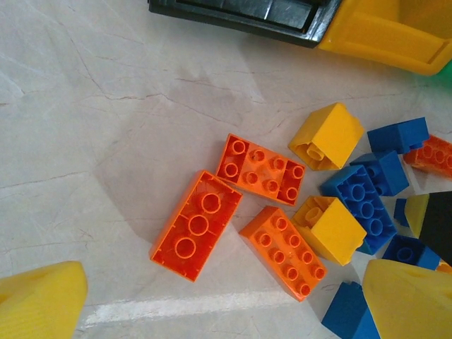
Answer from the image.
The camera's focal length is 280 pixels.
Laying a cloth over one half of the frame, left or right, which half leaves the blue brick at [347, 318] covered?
Right.

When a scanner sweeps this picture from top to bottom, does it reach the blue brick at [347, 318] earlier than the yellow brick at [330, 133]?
No.

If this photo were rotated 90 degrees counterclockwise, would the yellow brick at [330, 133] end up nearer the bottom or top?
Top.

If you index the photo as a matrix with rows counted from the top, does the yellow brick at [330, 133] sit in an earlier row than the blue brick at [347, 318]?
Yes.

